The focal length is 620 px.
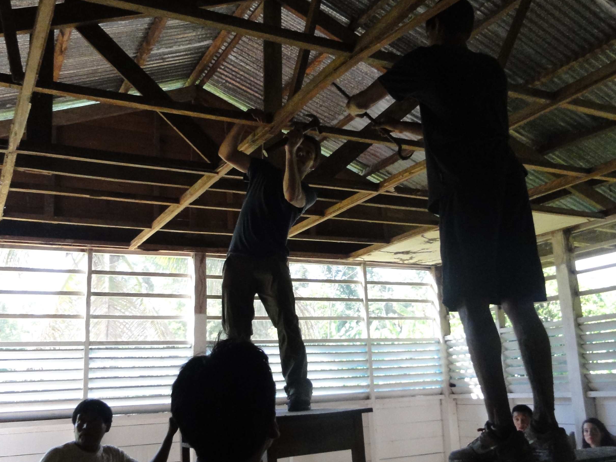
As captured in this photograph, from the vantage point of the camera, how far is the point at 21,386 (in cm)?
634

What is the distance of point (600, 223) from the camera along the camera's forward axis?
279 inches

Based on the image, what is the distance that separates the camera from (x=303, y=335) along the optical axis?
25.4 feet

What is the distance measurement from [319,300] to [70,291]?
10.1ft

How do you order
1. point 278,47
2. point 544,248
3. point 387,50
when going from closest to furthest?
point 278,47
point 387,50
point 544,248

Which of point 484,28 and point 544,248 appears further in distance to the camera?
point 544,248

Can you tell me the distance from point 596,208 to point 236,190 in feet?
13.1

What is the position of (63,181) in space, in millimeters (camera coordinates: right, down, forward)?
(-2519, -509, 6448)

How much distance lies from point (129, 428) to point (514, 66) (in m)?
5.22

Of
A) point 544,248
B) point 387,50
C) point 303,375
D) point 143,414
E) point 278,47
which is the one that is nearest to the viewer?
point 303,375

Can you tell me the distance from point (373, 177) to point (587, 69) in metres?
3.03

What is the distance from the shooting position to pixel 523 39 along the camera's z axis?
477 cm

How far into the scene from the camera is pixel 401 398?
8.41 m

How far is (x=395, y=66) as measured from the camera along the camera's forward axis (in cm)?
216

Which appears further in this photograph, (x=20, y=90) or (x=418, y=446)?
(x=418, y=446)

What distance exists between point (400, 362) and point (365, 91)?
6.70 meters

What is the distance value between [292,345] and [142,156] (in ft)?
7.49

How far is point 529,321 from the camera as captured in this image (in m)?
2.03

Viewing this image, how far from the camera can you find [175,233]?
7.32 metres

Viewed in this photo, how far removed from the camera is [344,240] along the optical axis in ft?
24.6

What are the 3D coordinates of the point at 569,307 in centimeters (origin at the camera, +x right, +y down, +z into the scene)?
(304, 89, 721)

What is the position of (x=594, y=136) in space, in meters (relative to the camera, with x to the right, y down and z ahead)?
(2.62, -0.86, 5.72)
